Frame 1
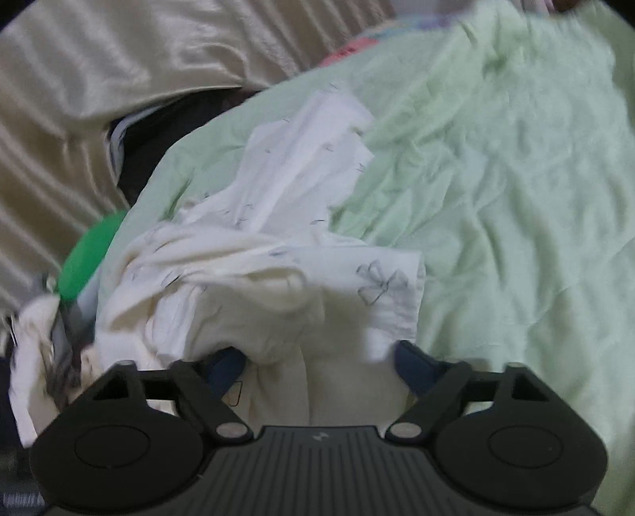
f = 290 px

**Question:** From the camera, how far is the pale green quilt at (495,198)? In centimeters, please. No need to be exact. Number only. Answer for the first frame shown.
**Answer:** 17

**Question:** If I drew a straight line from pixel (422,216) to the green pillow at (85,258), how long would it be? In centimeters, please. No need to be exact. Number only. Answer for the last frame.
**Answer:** 48

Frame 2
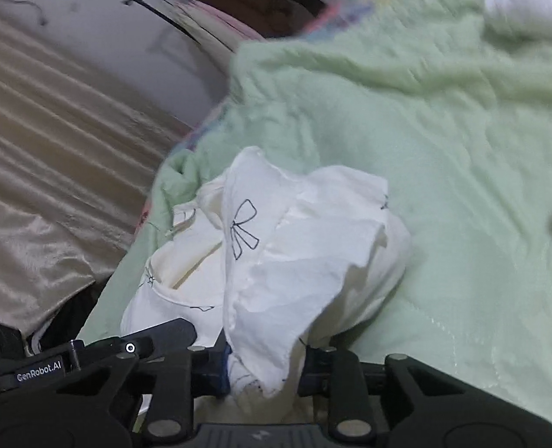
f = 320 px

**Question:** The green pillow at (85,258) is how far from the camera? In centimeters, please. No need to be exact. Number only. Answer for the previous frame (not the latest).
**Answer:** 36

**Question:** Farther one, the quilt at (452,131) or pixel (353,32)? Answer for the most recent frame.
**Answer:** pixel (353,32)

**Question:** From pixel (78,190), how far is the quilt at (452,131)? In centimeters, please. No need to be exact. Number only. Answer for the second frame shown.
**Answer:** 135

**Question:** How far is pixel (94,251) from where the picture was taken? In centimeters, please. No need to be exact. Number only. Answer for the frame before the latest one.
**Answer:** 36

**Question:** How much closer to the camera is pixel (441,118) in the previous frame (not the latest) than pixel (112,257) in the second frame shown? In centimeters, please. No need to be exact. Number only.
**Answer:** 76

